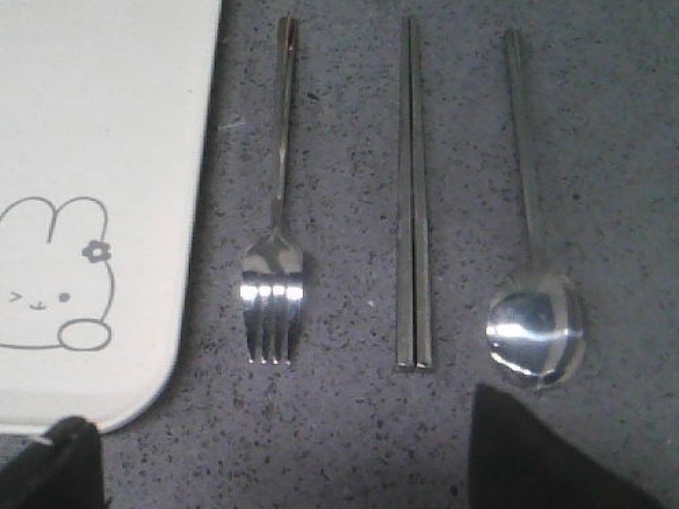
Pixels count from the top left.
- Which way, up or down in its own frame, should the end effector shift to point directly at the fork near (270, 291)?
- down
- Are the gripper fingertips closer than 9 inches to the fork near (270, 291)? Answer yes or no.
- yes
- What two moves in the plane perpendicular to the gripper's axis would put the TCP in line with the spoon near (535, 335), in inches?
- right: 3.8 inches and down: 1.6 inches
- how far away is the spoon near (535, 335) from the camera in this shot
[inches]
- approx. 10.2 inches
